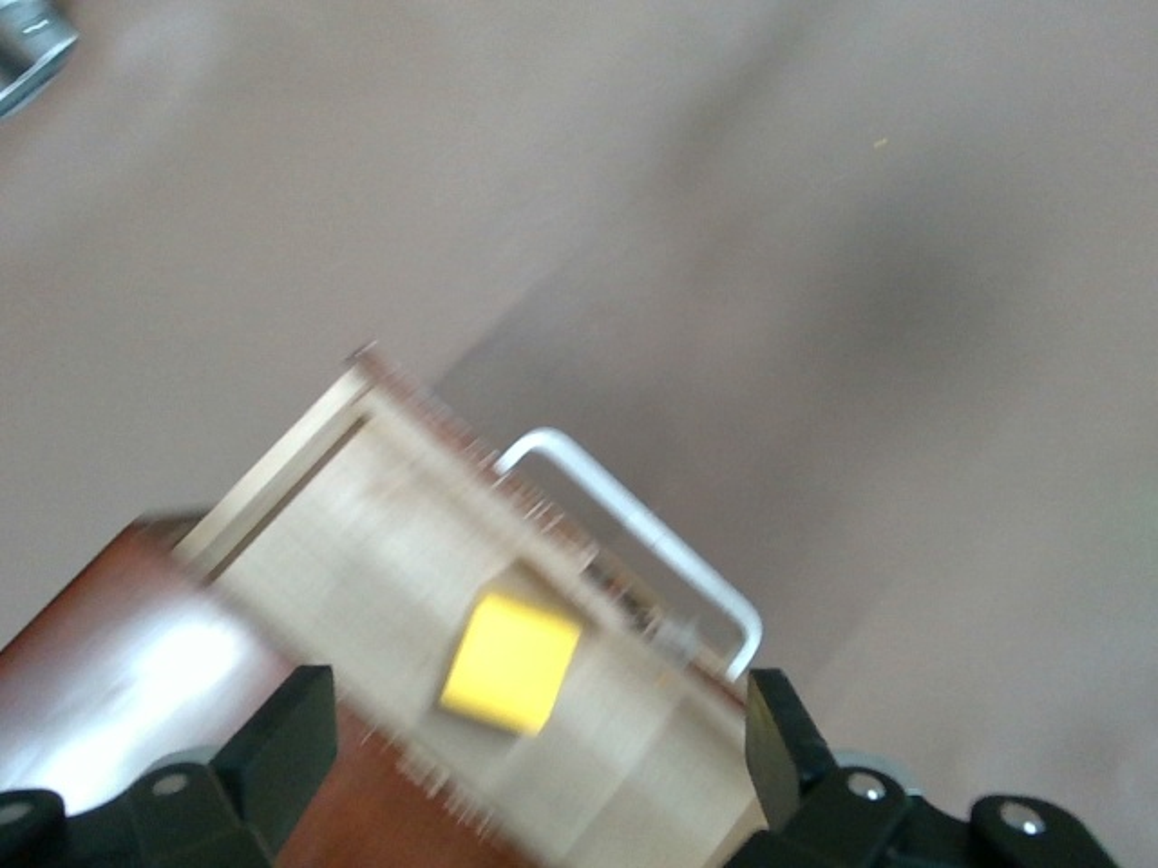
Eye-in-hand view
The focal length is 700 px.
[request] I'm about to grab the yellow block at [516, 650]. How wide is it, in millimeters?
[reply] 50 millimeters.
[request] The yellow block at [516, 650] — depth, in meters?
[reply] 0.324 meters.
